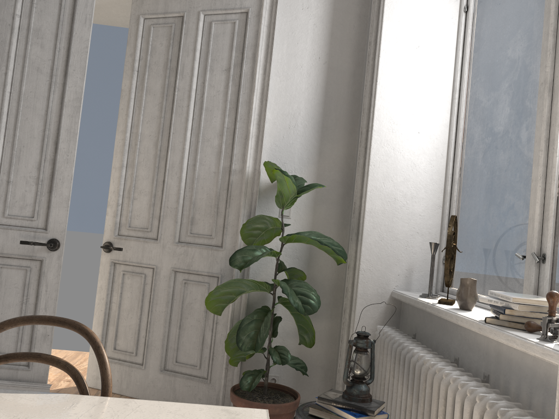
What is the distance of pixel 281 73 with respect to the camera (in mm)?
3173

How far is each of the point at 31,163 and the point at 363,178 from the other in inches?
82.0

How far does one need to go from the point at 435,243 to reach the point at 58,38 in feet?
8.65

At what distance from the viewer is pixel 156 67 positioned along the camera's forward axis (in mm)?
3448

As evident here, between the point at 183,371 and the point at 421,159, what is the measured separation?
6.66 feet

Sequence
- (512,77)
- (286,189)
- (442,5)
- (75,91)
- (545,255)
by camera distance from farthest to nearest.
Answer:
(75,91) > (442,5) > (286,189) > (512,77) > (545,255)

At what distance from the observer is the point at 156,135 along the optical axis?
134 inches

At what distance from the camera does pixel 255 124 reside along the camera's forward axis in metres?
3.14

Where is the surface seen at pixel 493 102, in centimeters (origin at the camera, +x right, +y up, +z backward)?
(109, 56, -246)

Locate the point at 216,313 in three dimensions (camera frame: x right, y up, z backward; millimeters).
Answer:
(-375, -594, -2883)

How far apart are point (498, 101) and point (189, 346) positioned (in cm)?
234

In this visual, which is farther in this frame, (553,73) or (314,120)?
(314,120)

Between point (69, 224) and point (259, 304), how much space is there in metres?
43.1

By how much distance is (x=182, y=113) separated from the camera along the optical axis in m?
3.32

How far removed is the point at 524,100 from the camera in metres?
2.18

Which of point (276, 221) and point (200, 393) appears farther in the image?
point (200, 393)

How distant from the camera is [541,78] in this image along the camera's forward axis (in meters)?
1.99

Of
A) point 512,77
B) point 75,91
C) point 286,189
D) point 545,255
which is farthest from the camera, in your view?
point 75,91

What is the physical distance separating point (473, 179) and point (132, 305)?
234 cm

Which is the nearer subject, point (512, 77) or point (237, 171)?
point (512, 77)

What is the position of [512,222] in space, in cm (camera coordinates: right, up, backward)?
(104, -4, -217)

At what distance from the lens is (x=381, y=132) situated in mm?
2829

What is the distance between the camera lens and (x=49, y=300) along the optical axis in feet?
9.91
